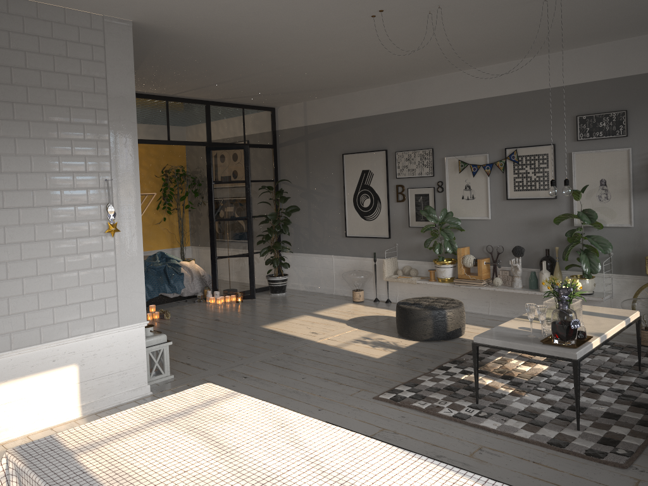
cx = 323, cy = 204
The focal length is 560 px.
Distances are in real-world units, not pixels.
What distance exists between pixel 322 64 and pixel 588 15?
107 inches

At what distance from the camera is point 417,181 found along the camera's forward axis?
7452 millimetres

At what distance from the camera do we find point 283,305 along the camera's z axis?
7.88 metres

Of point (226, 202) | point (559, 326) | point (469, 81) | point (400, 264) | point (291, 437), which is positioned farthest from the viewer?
point (226, 202)

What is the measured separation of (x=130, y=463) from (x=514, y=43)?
5306mm

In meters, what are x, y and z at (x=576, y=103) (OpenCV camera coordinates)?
(2.72, -1.09, 6.02)

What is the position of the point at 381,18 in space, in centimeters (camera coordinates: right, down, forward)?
(48, -155, 464)

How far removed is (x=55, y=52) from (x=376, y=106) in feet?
15.4

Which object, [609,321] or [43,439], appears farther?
[609,321]

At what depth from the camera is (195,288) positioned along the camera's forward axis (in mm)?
8515

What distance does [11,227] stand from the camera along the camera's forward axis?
3.79m

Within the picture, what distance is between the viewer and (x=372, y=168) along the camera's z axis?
7933mm

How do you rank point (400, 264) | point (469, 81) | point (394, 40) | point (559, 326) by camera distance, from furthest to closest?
point (400, 264)
point (469, 81)
point (394, 40)
point (559, 326)

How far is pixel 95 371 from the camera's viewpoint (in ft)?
13.8

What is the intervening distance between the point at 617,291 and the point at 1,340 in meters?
5.62

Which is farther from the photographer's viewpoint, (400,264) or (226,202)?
(226,202)

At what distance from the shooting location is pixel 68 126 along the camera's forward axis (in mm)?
4071

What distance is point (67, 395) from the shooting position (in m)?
4.07

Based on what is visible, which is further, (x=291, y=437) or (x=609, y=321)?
(x=609, y=321)

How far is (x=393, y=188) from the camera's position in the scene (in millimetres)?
7726

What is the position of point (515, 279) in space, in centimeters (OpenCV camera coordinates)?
(218, 85, 638)

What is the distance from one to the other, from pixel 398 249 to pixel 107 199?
441 centimetres

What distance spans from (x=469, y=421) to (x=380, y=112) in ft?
16.2
